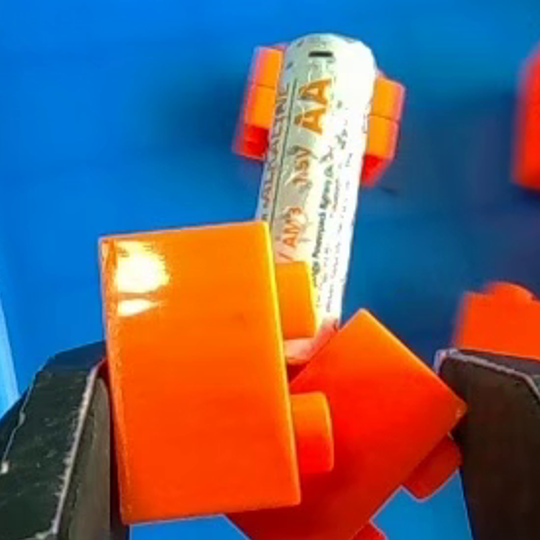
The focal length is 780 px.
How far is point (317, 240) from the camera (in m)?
0.133
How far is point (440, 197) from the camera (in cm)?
17.6
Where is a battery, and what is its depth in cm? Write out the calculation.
Pixel: (311, 179)
Edges: (262, 189), (355, 202)
Size in the image = √((355 − 262)² + (202 − 189)²) = 94 px
Real size ≈ 1.8 cm
Distance = focal length × real size ÷ size in the image = 780 × 1.8 ÷ 94 = 14.9 cm
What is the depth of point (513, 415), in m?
0.086
